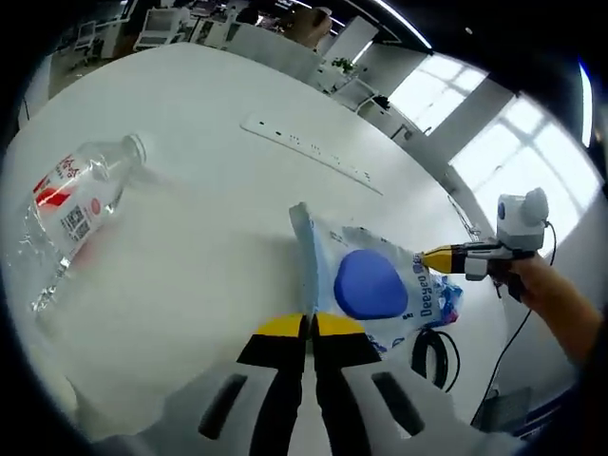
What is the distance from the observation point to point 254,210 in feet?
0.612

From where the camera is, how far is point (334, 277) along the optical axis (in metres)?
0.155

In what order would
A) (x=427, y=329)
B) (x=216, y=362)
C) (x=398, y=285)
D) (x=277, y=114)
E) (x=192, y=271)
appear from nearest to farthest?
1. (x=216, y=362)
2. (x=192, y=271)
3. (x=398, y=285)
4. (x=427, y=329)
5. (x=277, y=114)

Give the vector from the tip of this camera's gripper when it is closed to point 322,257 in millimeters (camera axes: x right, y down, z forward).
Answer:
(12, -26, 24)

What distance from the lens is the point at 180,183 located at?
0.154m

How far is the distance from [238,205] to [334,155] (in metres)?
0.245

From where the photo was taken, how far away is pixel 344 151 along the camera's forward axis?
0.402 metres

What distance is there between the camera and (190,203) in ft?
0.493

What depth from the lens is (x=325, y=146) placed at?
1.187 ft

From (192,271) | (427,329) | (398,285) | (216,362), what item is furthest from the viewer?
(427,329)

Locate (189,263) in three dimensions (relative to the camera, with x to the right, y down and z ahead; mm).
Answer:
(-88, 28, 125)

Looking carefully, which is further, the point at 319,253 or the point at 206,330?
the point at 319,253

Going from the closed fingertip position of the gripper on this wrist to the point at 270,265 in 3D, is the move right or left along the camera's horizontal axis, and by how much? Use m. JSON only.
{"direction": "left", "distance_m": 0.031}

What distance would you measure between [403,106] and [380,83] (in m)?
1.355

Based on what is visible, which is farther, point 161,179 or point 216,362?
point 161,179

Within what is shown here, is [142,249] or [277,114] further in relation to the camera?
[277,114]

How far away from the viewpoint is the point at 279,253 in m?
0.176

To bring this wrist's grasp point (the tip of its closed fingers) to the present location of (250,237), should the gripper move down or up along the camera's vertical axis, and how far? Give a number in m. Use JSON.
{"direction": "up", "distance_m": 0.040}

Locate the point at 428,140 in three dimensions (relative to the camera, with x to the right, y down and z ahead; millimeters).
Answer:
(1844, -1331, 2497)

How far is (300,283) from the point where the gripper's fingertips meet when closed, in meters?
0.046

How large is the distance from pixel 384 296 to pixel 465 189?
2.611 metres

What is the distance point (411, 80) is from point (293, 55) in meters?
3.900

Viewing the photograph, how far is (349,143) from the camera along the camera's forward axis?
1.490 feet

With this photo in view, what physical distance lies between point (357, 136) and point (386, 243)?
17.37 inches

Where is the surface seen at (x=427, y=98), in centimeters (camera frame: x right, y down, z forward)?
(214.4, -232.0, 261.2)

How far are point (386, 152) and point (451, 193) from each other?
2.092 meters

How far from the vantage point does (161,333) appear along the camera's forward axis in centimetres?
8.7
